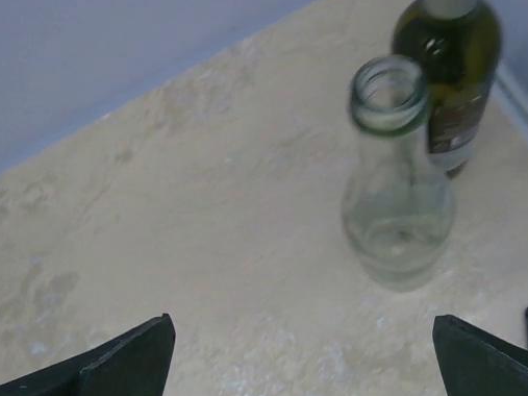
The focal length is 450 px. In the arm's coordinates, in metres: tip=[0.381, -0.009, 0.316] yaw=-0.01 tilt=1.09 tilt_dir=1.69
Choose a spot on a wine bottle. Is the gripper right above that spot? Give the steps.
Wine bottle: pixel (447, 30)
Spot straight below the gripper: (378, 356)
Error right in the picture ≈ 0.068 m
Error up in the picture ≈ 0.176 m
Picture right, in the arm's axes = (cos(yaw), sin(yaw)) = (cos(-0.01), sin(-0.01)) = (1.000, -0.010)
Picture up, in the arm's axes = (-sin(yaw), cos(yaw)) = (0.010, 1.000)
Move = error right * picture right + error up * picture up = 0.068 * (1.000, -0.010) + 0.176 * (0.010, 1.000) = (0.070, 0.175) m
Target = tip + move = (0.381, -0.009) + (0.070, 0.175) = (0.451, 0.166) m
Length of the move = sqrt(0.070^2 + 0.175^2) = 0.188 m
Lined up (within 0.02 m)? 0.188 >= 0.02, so no
